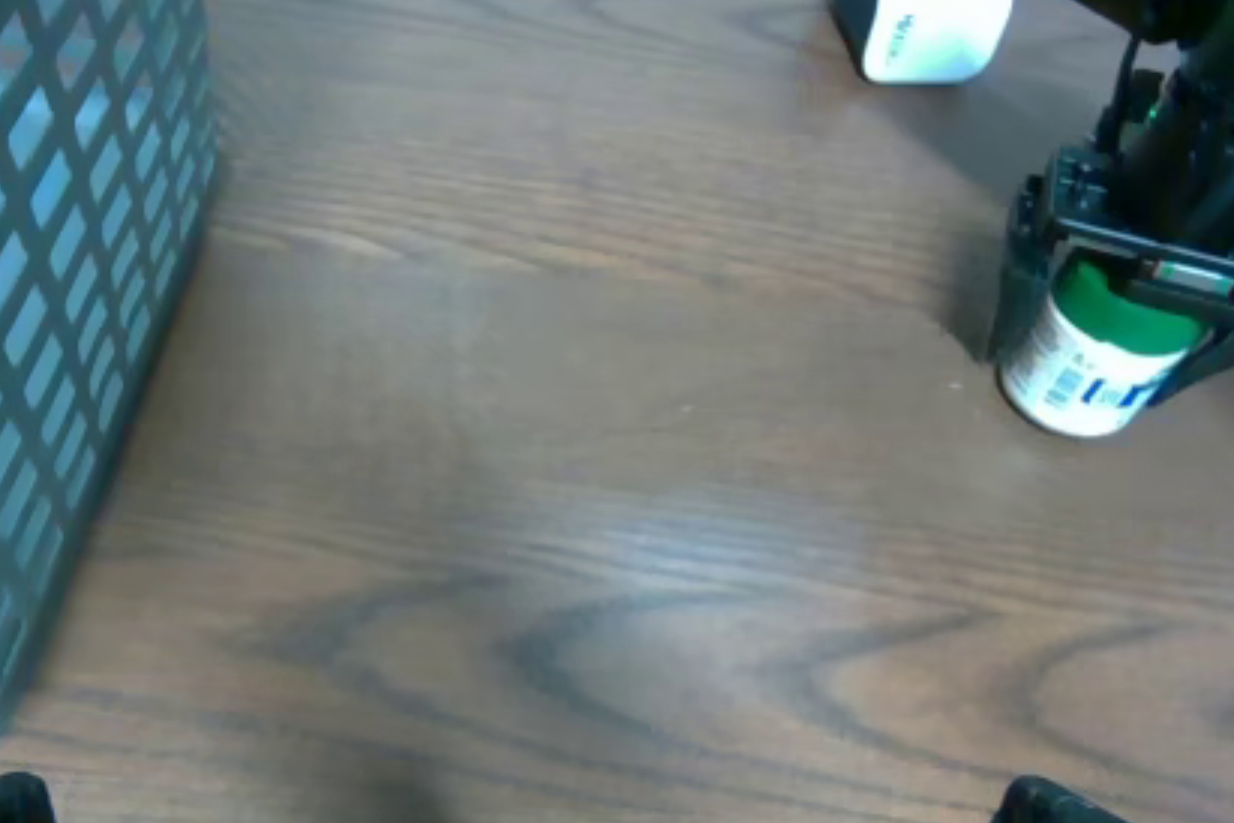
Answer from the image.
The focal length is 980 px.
Question: Width of the bottle greater than 100 millimeters?
A: No
B: Yes
Answer: A

